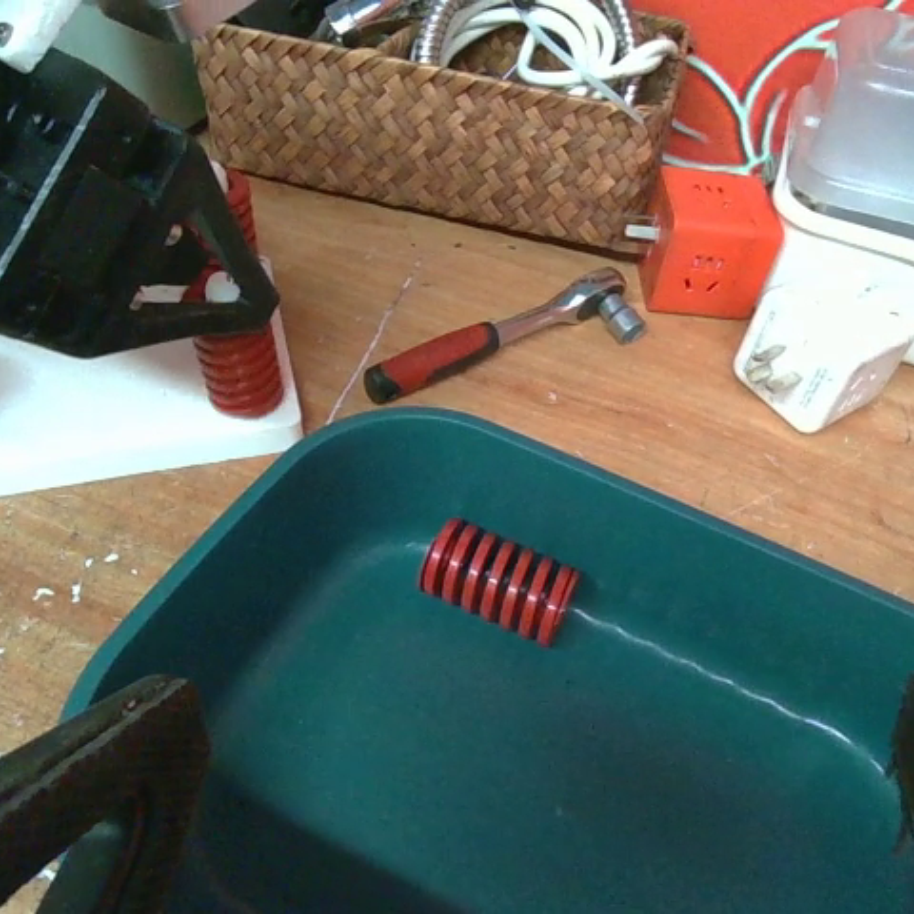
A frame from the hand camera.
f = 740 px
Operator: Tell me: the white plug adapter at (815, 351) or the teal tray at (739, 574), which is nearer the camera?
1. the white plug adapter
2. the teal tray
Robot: 2.
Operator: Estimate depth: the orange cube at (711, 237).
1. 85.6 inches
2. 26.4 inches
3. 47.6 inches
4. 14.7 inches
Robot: 4.
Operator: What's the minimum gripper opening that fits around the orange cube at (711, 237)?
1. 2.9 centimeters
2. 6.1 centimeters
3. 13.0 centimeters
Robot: 2.
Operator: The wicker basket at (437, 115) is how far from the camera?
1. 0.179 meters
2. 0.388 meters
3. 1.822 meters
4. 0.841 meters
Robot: 2.
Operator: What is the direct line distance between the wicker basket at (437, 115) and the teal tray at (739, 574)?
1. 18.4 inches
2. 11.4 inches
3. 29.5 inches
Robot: 2.
